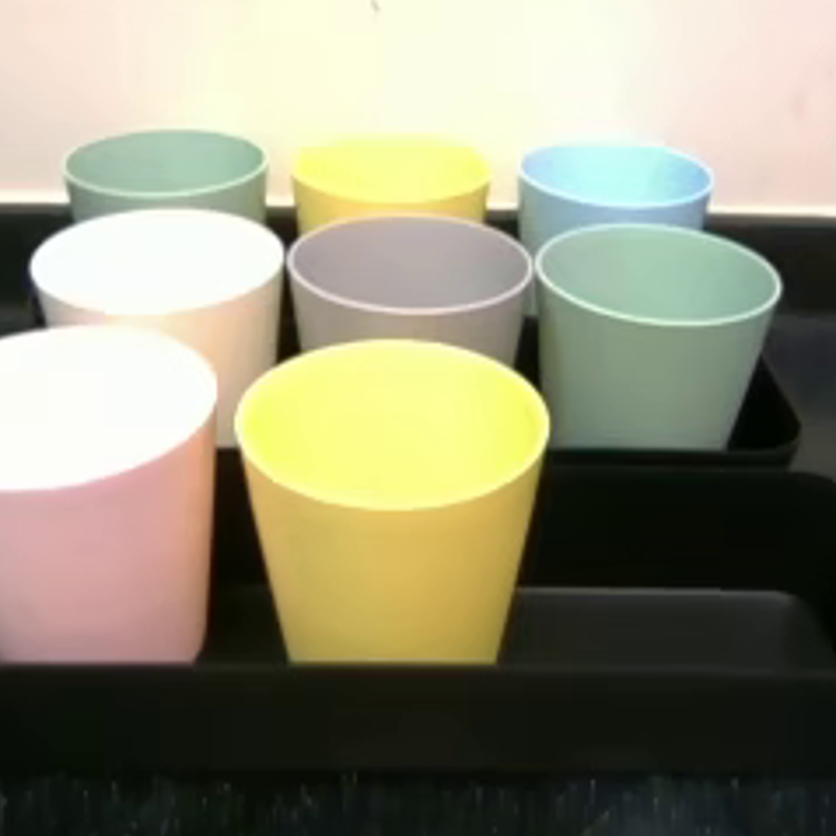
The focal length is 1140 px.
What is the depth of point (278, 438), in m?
0.28
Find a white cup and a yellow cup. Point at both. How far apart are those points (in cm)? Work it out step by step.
White cup: pixel (50, 424), depth ≈ 30.2 cm
Yellow cup: pixel (393, 424), depth ≈ 30.5 cm
Offset across the image ≈ 9.1 cm
Depth offset = 30.5 − 30.2 = 0.3 cm
Total distance = √(offset across the image² + depth offset²) = √(9.1² + 0.3²) = 9.1 cm
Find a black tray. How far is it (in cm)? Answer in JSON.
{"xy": [725, 631], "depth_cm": 34.5}
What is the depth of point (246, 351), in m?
0.34
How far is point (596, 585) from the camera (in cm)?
35.9
